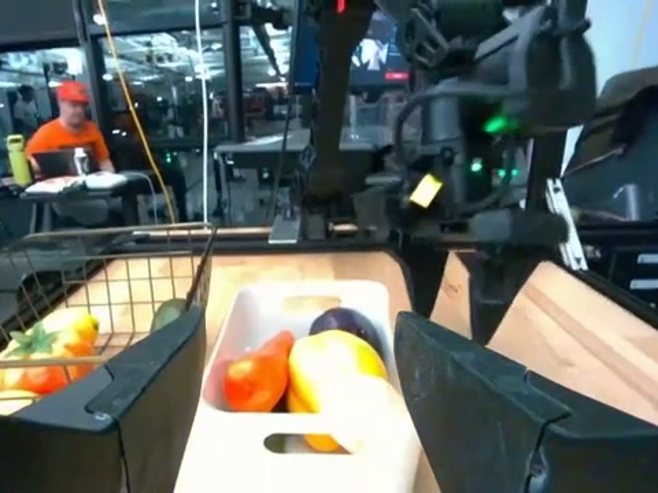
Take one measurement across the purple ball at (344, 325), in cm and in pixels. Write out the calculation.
Real size ≈ 5.7 cm
Endpoints: (317, 317), (379, 336)
Apparent size = √((379 - 317)² + (336 - 317)²) = 65 px
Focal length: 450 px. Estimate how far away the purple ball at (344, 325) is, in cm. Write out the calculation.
Distance from the camera = focal length · real size / apparent size = 450 · 5.7 / 65 = 39.5 cm
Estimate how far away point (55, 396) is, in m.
0.063
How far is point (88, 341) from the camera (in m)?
0.447
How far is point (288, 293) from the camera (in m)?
0.430
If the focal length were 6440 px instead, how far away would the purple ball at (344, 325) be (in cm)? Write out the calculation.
Distance from the camera = focal length · real size / apparent size = 6440 · 5.7 / 65 = 564.7 cm
